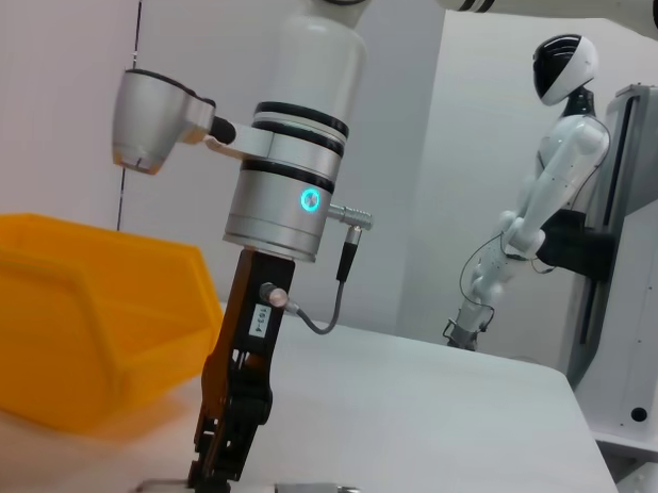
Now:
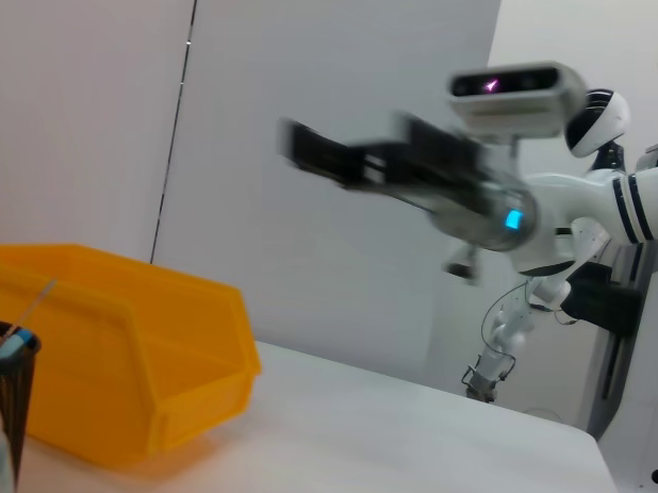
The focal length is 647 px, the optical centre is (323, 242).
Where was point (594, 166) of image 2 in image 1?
[565, 113]
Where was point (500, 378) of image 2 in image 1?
[481, 329]
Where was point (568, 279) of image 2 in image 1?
[542, 227]
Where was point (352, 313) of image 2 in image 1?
[324, 270]
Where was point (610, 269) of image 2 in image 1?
[584, 215]
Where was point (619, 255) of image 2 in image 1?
[592, 200]
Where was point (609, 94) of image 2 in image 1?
[577, 39]
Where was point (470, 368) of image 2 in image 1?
[450, 322]
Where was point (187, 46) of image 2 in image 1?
[138, 5]
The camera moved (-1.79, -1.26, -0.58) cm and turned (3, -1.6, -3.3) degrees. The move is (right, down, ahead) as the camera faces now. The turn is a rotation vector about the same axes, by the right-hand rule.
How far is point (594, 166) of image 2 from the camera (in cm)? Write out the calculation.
Same point in image 1: (565, 113)
Lens distortion: small
With the camera's turn undone = (565, 113) rotated by (-3, 1.6, 3.3) degrees = (590, 161)
Parallax in y = 161 - 166 = -5 px, too small to triangulate
Estimated depth ≈ 207.1 cm
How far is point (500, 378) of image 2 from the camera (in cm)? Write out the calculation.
Same point in image 1: (481, 329)
Lens distortion: small
With the camera's turn undone = (481, 329) rotated by (-3, 1.6, 3.3) degrees = (495, 374)
Parallax in x = 495 - 500 = -5 px, too small to triangulate
Estimated depth ≈ 206.3 cm
